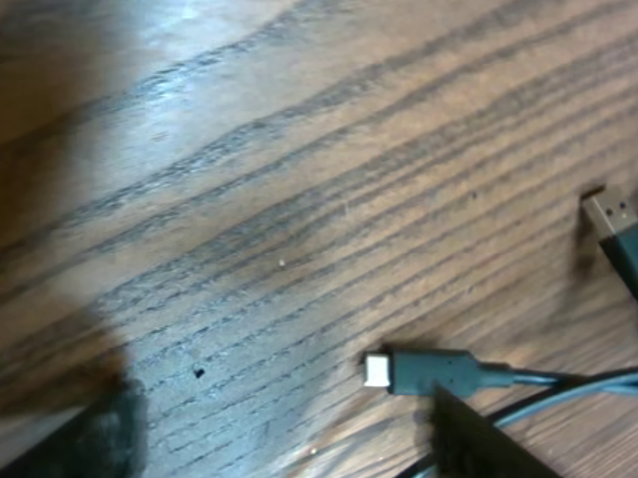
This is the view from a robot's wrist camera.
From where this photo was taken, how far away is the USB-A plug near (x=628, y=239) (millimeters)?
147 mm
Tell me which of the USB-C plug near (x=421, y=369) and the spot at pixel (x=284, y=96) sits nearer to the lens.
the spot at pixel (x=284, y=96)
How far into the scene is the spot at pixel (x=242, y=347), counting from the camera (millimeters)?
108 mm
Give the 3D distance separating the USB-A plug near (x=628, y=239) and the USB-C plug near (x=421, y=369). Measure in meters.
0.074 m
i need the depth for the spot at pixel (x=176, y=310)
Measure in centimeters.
9.7 cm
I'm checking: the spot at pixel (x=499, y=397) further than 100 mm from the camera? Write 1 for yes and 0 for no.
1
